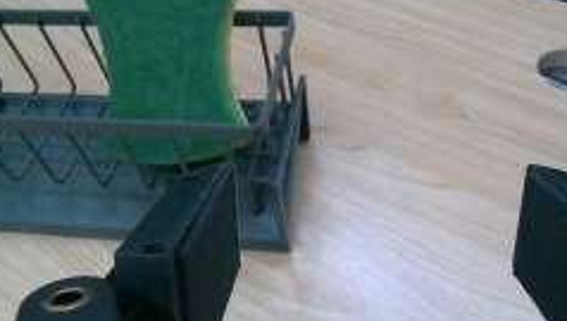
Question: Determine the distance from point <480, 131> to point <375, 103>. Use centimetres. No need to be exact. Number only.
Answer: 8

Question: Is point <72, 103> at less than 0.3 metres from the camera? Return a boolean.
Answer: False

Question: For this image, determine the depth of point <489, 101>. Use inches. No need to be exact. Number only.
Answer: 14

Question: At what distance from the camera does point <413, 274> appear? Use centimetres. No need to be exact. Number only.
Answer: 28

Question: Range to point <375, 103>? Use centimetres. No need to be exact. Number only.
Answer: 38

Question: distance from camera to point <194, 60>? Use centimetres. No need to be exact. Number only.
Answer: 27

